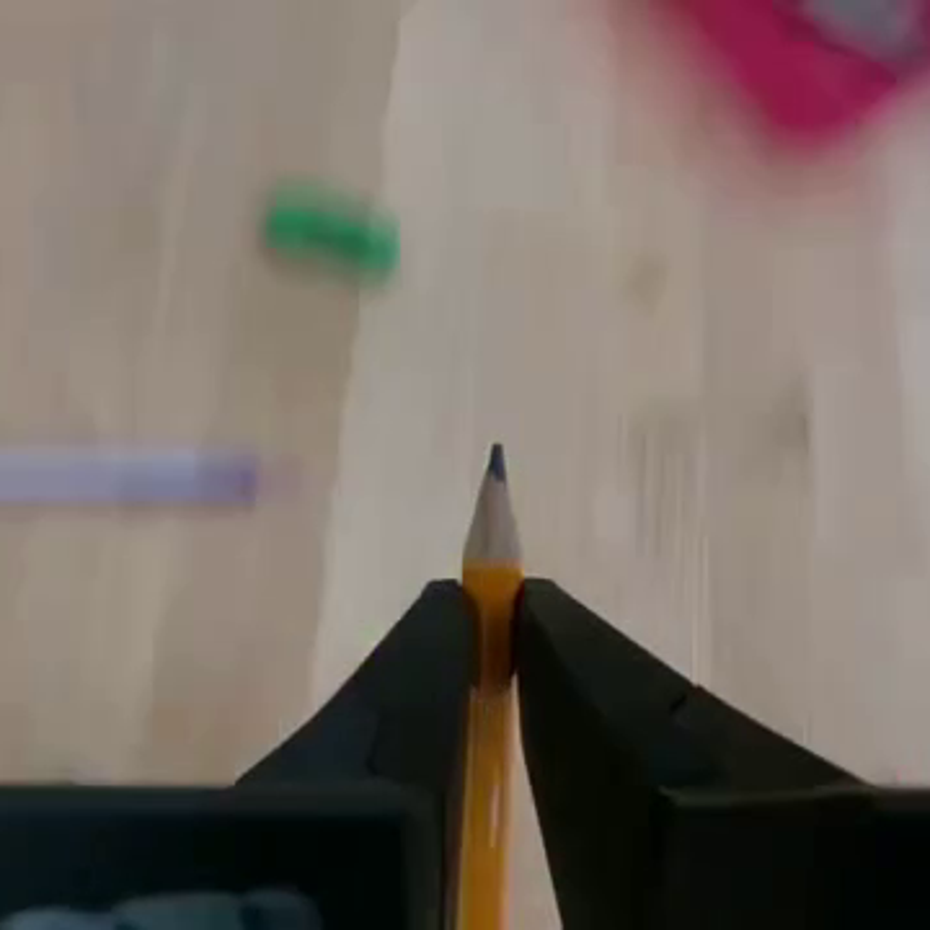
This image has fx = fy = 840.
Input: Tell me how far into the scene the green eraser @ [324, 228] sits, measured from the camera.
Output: 30.2 centimeters
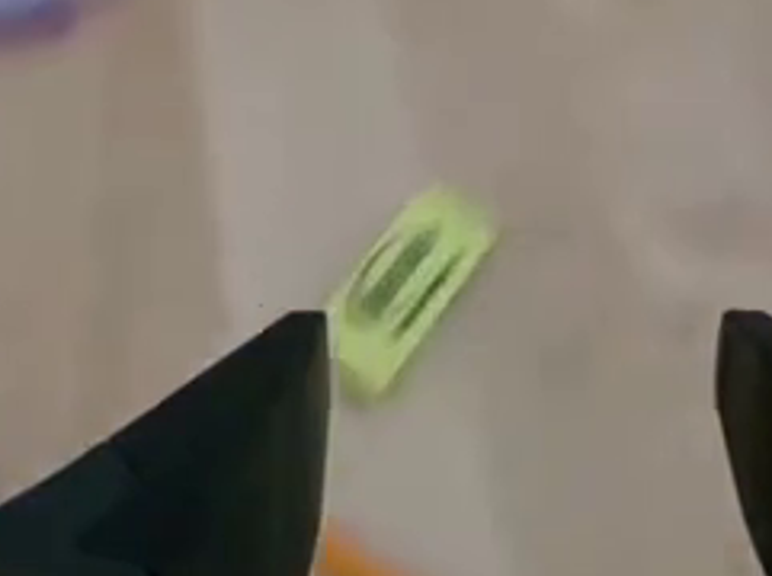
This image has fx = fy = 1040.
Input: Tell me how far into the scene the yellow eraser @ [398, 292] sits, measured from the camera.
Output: 21.4 centimeters
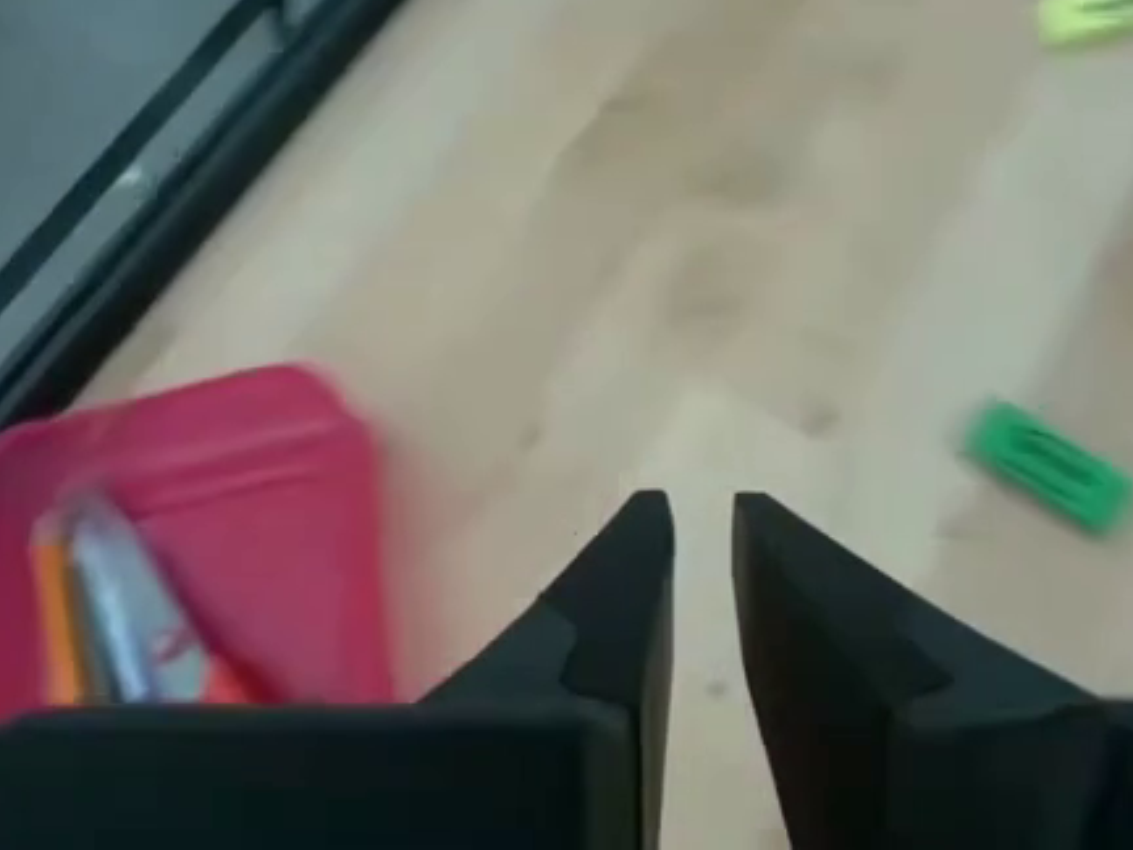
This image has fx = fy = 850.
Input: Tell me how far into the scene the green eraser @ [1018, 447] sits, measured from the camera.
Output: 25.8 centimeters
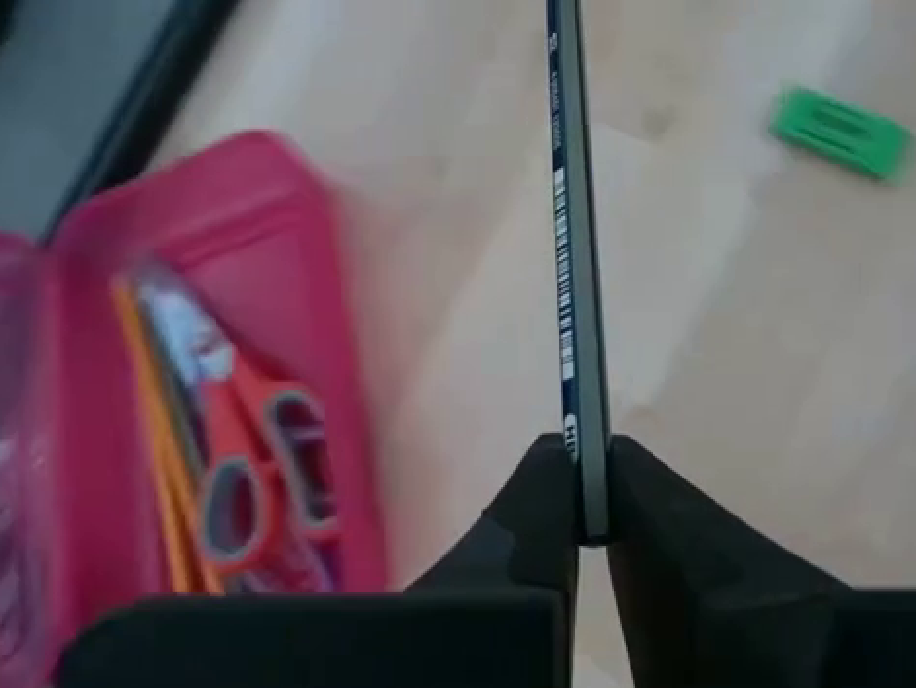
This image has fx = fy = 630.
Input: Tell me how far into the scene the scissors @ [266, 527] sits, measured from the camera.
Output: 24.4 centimeters
